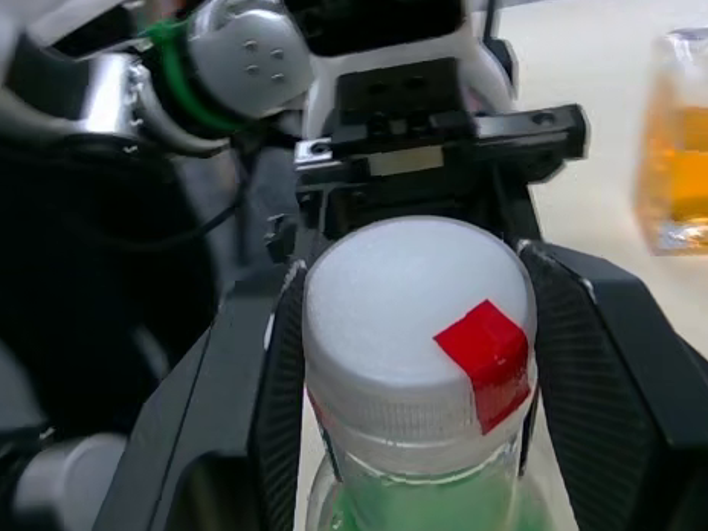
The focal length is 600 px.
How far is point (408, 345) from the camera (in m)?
0.081
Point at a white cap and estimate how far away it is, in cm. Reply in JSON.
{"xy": [420, 312], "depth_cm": 8.5}
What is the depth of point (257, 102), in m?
0.274
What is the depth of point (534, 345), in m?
0.087
